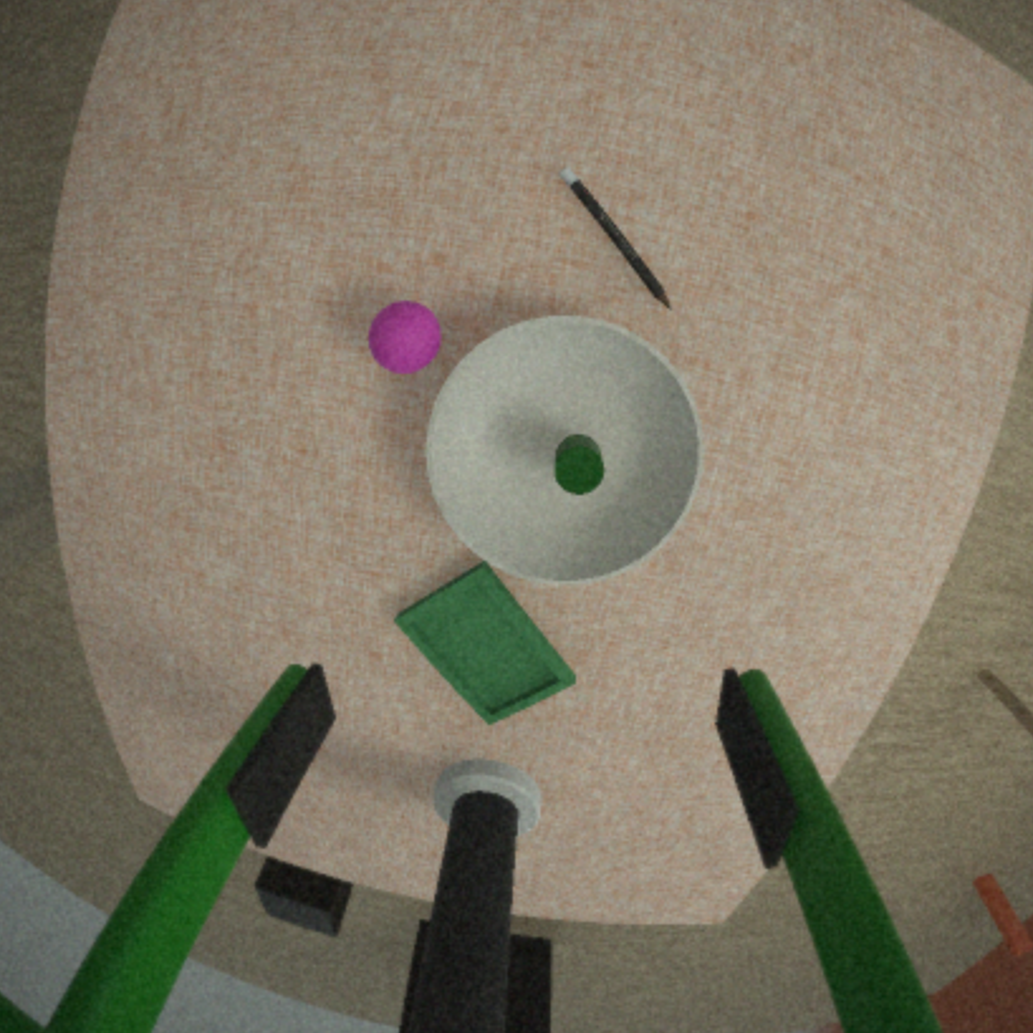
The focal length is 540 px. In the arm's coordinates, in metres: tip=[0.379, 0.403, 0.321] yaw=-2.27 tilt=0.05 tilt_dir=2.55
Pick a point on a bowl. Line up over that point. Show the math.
Bowl: at (519, 438)
Where the gripper would land: (552, 436)
Offset right in the image ~ -0.019 m
Offset up in the image ~ 0.000 m
Image right, in the arm's axes = (cos(yaw), sin(yaw)) = (cos(-2.27), sin(-2.27)) = (-0.644, -0.765)
Image up, in the arm's axes = (-sin(yaw), cos(yaw)) = (0.765, -0.644)
Move = offset right * image right + offset up * image up = -0.019 * (-0.644, -0.765) + 0.000 * (0.765, -0.644) = (0.012, 0.015) m
New position = tip + move = (0.379, 0.403) + (0.012, 0.015) = (0.391, 0.418) m
Distance to move = sqrt(0.012**2 + 0.015**2) = 0.019 m
Already lined up (within 0.02 m)? 0.019 < 0.02, so yes
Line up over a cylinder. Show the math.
Cylinder: at (579, 465)
Where the gripper would land: (552, 436)
Offset right in the image ~ 0.015 m
Offset up in the image ~ -0.008 m
Image right, in the arm's axes = (cos(yaw), sin(yaw)) = (cos(-2.27), sin(-2.27)) = (-0.644, -0.765)
Image up, in the arm's axes = (-sin(yaw), cos(yaw)) = (0.765, -0.644)
Move = offset right * image right + offset up * image up = 0.015 * (-0.644, -0.765) + (-0.008) * (0.765, -0.644) = (-0.016, -0.006) m
New position = tip + move = (0.379, 0.403) + (-0.016, -0.006) = (0.363, 0.397) m
Distance to move = sqrt((-0.016)**2 + (-0.006)**2) = 0.017 m
Already lined up (within 0.02 m)? 0.017 < 0.02, so yes
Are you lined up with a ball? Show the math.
Ball: at (405, 337)
Where the gripper would land: (552, 436)
Offset right in the image ~ -0.072 m
Offset up in the image ~ 0.061 m
Image right, in the arm's axes = (cos(yaw), sin(yaw)) = (cos(-2.27), sin(-2.27)) = (-0.644, -0.765)
Image up, in the arm's axes = (-sin(yaw), cos(yaw)) = (0.765, -0.644)
Move = offset right * image right + offset up * image up = -0.072 * (-0.644, -0.765) + 0.061 * (0.765, -0.644) = (0.093, 0.016) m
New position = tip + move = (0.379, 0.403) + (0.093, 0.016) = (0.472, 0.419) m
Distance to move = sqrt(0.093**2 + 0.016**2) = 0.094 m
Lined up (within 0.02 m)? 0.094 >= 0.02, so no
